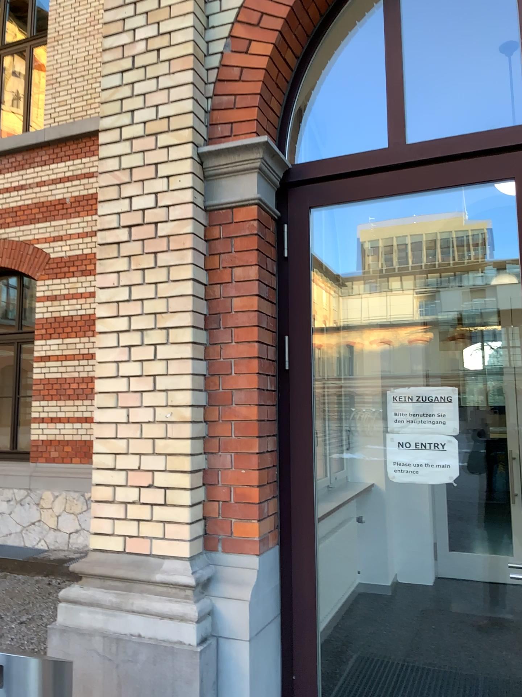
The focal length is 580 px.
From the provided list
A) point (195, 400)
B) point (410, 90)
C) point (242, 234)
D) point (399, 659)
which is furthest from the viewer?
point (410, 90)

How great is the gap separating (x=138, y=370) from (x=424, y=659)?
2.85 meters

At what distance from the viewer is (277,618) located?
2.51m

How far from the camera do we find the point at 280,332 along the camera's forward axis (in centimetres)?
268

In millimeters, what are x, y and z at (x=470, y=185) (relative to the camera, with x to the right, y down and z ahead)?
(934, -690, 2559)

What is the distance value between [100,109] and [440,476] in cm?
236

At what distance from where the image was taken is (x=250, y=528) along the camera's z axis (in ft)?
8.17

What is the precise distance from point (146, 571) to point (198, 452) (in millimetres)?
540

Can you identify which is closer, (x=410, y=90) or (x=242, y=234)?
(x=242, y=234)

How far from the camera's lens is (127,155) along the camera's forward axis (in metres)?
2.76

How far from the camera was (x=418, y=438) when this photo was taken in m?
2.53

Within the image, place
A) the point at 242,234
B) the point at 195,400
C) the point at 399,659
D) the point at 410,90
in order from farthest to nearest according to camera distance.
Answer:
the point at 410,90, the point at 399,659, the point at 242,234, the point at 195,400

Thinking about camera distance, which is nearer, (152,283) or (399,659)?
(152,283)

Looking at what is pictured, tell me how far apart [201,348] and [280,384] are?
0.40 m

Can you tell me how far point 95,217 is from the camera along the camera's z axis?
9.17 feet

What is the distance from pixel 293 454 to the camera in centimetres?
264

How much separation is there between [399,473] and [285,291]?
3.20 feet

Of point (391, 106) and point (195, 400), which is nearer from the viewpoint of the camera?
point (195, 400)

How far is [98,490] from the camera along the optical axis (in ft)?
8.61

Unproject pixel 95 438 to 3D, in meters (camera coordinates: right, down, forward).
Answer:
(-0.76, 0.45, 2.66)

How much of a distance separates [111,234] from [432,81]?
2962 millimetres

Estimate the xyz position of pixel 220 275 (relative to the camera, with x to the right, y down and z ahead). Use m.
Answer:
(-0.18, -0.30, 2.64)

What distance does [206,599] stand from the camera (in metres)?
2.37
